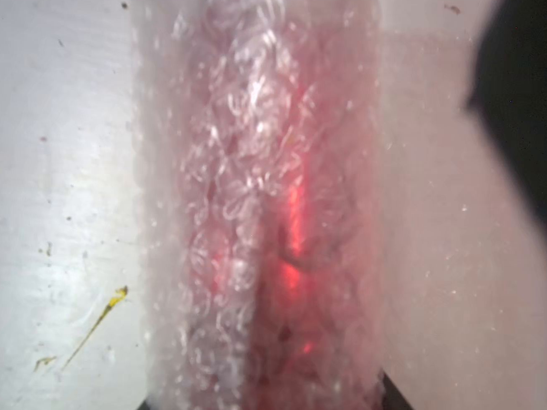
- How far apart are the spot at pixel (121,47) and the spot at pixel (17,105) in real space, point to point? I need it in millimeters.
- 40 millimetres
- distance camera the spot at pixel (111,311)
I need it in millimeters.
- 103 millimetres
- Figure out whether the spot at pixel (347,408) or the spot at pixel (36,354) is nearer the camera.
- the spot at pixel (347,408)
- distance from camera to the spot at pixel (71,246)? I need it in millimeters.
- 102 millimetres
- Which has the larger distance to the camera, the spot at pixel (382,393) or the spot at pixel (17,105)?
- the spot at pixel (17,105)
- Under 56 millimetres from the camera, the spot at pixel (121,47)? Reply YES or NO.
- NO
